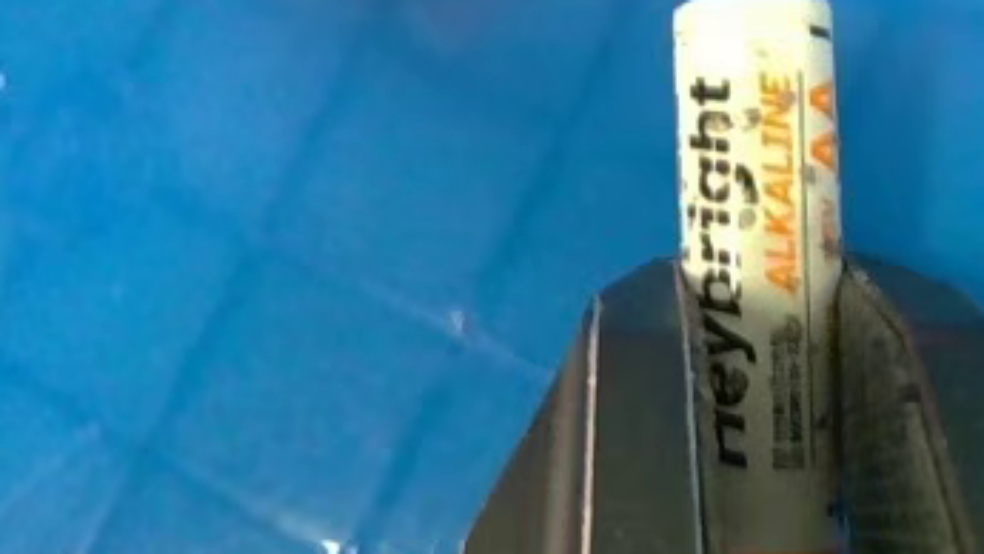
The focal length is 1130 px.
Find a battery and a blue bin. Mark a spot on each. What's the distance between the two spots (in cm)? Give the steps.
Battery: at (754, 49), depth ≈ 9.6 cm
Blue bin: at (152, 249), depth ≈ 13.0 cm
Offset across the image ≈ 6.7 cm
Depth offset = 13.0 - 9.6 = 3.4 cm
Straight-line distance = sqrt(offset across the image^2 + depth offset^2) = sqrt(6.7^2 + 3.4^2) = 7.5 cm
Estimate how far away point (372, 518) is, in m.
0.116
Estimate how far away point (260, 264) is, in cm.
12.6
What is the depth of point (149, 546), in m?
0.120
